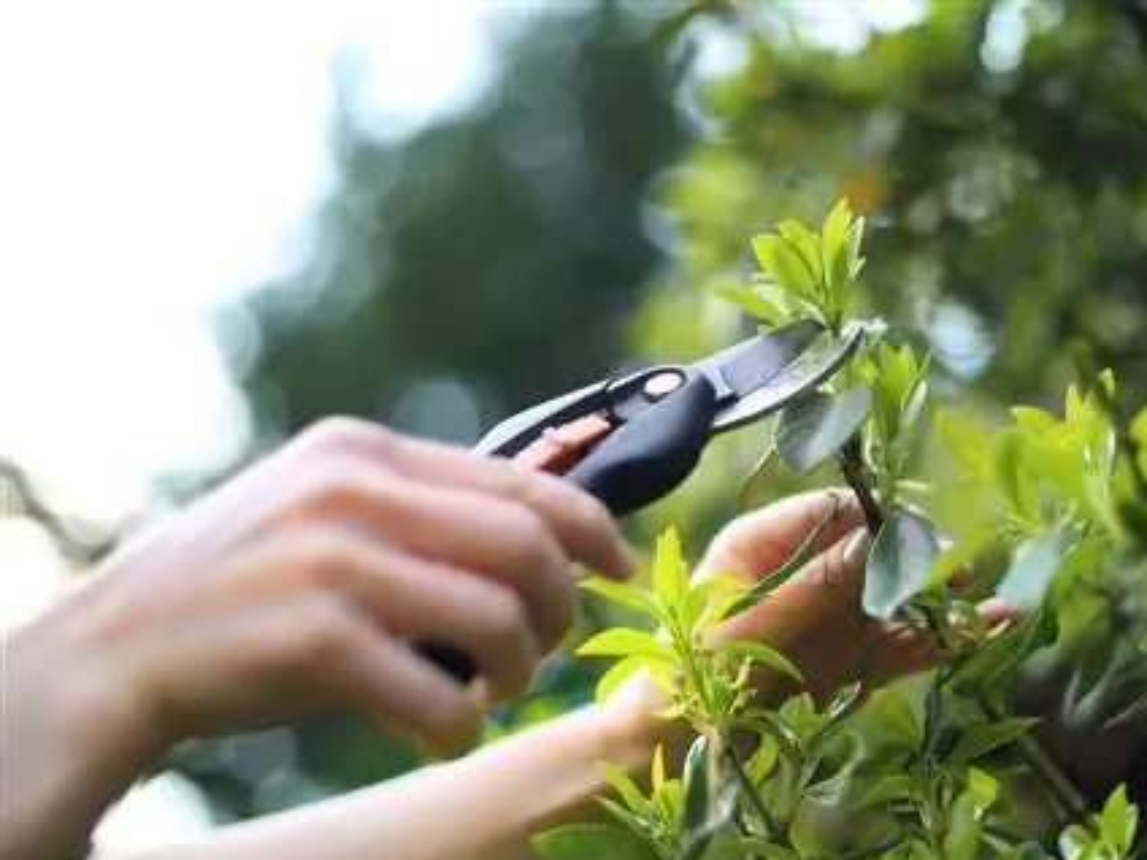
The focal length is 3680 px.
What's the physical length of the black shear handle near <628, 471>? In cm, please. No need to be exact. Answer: roughly 13 cm
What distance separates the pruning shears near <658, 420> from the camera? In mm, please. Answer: roughly 1238 mm
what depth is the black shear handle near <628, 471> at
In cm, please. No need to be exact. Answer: roughly 121 cm
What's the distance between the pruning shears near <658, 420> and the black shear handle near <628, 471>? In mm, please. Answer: roughly 31 mm
